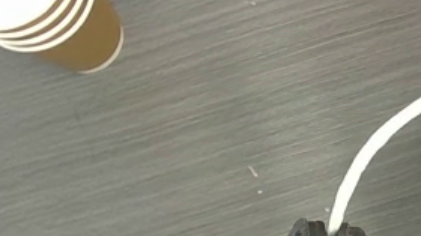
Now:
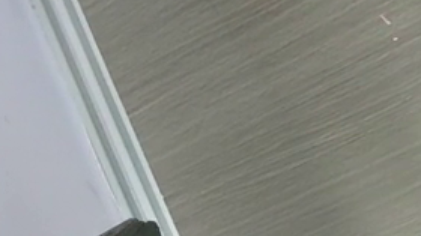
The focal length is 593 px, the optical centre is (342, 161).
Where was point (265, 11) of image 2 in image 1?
[134, 140]
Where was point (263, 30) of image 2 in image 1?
[128, 159]
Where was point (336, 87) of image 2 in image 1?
[191, 230]
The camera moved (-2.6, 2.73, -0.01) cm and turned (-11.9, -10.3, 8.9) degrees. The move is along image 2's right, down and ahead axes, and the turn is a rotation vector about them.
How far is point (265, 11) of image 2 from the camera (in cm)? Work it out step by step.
Match in image 1: (134, 140)
Lens distortion: small
Without the rotation = (134, 140) rotated by (11.9, 10.3, -8.9) degrees = (234, 42)
Parallax in x = 234 − 265 = -31 px
Pixels from centre = 234 − 342 = -108 px
Depth = (focal length × move right − pixels from centre × move ahead) ÷ parallax = (593 × (-2.6) − (-108) × (-0.01)) ÷ (-31) = (-1541.8 − 1.08) ÷ (-31) = -1542.88 ÷ (-31) = 49.8 cm
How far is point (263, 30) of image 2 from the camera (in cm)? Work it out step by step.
Match in image 1: (128, 159)
Lens distortion: small
Without the rotation = (128, 159) rotated by (11.9, 10.3, -8.9) degrees = (232, 62)
Parallax in y = 62 − 30 = 32 px
Pixels from centre = 62 − 161 = -99 px
Depth = (focal length × move down − pixels from centre × move ahead) ÷ parallax = (593 × 2.73 − (-99) × (-0.01)) ÷ 32 = (1618.89 − 0.99) ÷ 32 = 1617.9 ÷ 32 = 50.6 cm
